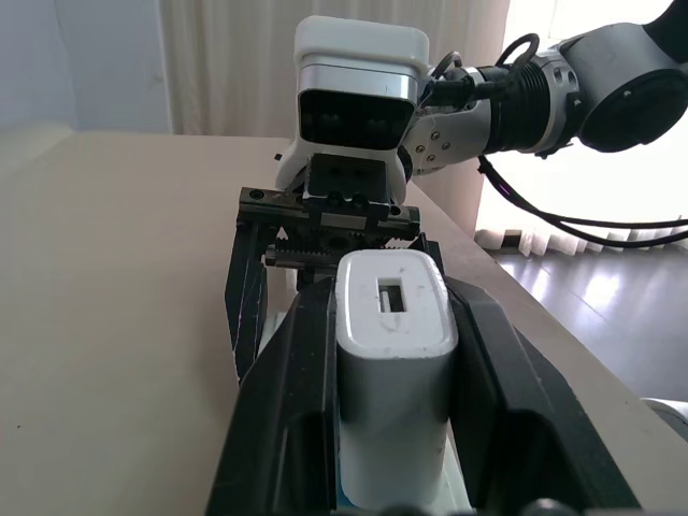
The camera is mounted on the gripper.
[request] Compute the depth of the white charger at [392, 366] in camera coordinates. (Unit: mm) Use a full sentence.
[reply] The depth of the white charger at [392, 366] is 72 mm.
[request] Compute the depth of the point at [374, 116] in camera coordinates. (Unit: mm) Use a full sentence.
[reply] The depth of the point at [374, 116] is 150 mm.
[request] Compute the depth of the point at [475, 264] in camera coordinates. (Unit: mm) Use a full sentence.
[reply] The depth of the point at [475, 264] is 310 mm.
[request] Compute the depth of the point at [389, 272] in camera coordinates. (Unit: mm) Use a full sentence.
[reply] The depth of the point at [389, 272] is 93 mm.
